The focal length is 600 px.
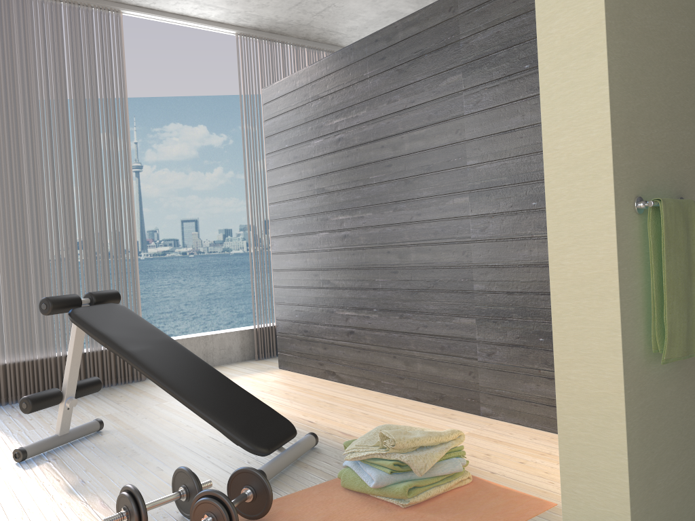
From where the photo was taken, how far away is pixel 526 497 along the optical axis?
2049 millimetres

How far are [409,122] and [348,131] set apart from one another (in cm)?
55

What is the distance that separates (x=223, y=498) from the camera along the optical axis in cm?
179

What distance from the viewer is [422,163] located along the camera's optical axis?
3.27m

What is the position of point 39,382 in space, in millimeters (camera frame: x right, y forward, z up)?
(-2086, 4070, -828)

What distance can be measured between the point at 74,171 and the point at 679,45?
12.4 feet

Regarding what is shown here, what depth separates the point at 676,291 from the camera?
1.56m

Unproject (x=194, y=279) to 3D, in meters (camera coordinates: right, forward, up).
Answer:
(-8.41, 33.06, -1.03)

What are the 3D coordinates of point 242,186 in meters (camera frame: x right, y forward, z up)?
(-5.81, 33.34, 4.12)

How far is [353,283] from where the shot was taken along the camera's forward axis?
3813mm

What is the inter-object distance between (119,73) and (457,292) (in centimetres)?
299

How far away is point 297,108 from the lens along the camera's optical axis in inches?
166

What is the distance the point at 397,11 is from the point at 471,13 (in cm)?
204

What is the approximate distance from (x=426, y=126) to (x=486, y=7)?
656mm

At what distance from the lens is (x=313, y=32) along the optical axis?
5188 millimetres

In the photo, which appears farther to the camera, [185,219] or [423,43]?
[185,219]

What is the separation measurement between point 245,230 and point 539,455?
3170 cm

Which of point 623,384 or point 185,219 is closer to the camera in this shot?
point 623,384

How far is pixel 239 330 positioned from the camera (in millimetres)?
5019

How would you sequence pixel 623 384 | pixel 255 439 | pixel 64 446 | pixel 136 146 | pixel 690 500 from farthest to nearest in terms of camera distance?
pixel 136 146 → pixel 64 446 → pixel 255 439 → pixel 690 500 → pixel 623 384

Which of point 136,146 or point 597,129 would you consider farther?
point 136,146

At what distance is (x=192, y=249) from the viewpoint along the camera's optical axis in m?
33.0

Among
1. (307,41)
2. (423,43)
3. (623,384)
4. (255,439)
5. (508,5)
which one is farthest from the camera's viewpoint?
(307,41)
